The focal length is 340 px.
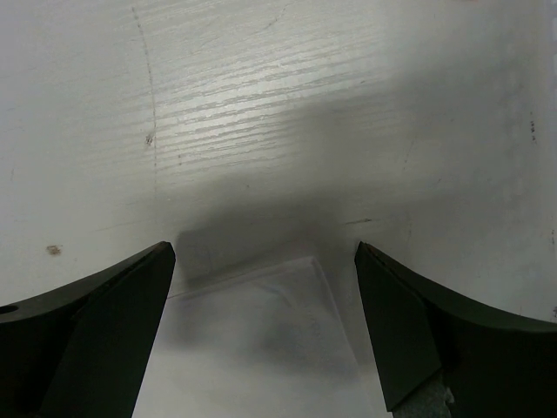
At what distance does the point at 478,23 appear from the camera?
0.409ft

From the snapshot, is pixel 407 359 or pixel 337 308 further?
pixel 337 308

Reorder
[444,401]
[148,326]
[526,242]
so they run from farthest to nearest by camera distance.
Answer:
1. [526,242]
2. [148,326]
3. [444,401]

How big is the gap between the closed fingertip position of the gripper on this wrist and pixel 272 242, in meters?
0.006

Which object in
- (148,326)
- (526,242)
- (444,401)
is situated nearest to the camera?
(444,401)

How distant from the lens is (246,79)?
0.14m

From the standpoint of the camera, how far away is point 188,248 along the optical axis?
15.6cm

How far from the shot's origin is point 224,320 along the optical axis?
164 millimetres

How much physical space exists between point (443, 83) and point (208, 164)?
3.90 inches

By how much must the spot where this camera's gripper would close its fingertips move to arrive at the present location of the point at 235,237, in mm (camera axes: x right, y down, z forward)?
(-13, -6, 3)

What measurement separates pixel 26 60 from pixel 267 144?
0.10 metres

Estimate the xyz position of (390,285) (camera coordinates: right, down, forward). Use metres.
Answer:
(0.035, 0.022, 0.106)

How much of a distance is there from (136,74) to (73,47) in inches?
1.08

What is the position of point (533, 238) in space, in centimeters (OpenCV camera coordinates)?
(10.8, 1.0, 14.4)

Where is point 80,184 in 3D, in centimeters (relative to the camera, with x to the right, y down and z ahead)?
(-8.9, -1.3, 15.1)

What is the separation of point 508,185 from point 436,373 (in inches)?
3.88

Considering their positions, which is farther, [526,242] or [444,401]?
[526,242]

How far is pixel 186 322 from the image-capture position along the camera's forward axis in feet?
0.54

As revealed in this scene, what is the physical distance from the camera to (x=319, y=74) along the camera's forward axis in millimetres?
133

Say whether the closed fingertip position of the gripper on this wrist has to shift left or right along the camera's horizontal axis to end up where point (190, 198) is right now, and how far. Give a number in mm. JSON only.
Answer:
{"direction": "left", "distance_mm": 33}

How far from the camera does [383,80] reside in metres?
0.13

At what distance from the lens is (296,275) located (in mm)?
155

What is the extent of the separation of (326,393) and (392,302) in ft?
0.30

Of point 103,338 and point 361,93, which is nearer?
point 103,338

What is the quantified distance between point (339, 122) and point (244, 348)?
115 millimetres

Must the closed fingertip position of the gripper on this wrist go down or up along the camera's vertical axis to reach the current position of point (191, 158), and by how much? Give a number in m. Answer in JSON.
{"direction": "up", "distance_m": 0.040}

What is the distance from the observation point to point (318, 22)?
0.421 ft
